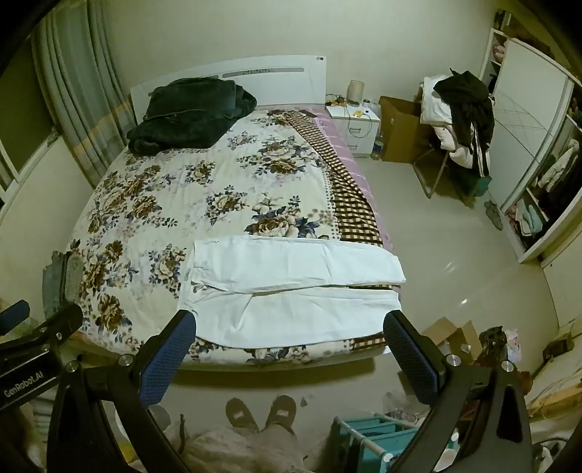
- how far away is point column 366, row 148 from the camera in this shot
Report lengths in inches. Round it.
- 71 in
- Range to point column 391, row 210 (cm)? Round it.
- 160 cm
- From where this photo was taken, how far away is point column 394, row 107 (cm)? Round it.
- 155 cm
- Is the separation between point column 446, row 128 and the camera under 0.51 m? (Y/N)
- N
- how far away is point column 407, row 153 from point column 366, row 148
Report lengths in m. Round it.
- 0.47 m
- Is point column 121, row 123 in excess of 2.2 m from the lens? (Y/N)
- N
